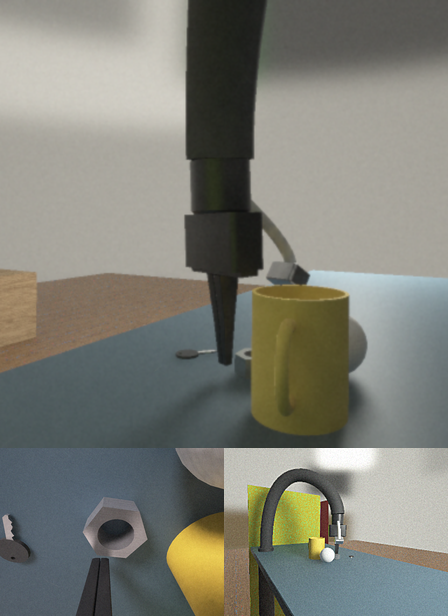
### I want to know how far the key at (12, 544) is from the camera.
(A) 0.10 meters (B) 0.05 meters
(A)

### Which lies at a shorter distance from the camera: the surface at (63, 601) or the surface at (51, 488)?
(A) the surface at (51, 488) (B) the surface at (63, 601)
(A)

### depth from camera for the surface at (81, 590)
(A) 0.25 meters (B) 0.15 meters (C) 0.09 meters
(B)

### Okay, the surface at (141, 554) versus the nut at (118, 541): which one's closer to the camera?
(A) the nut at (118, 541) (B) the surface at (141, 554)
(A)

### camera to the surface at (99, 478) distance pls
(A) 0.01 meters (B) 0.04 meters (C) 0.02 meters (D) 0.08 meters
(D)

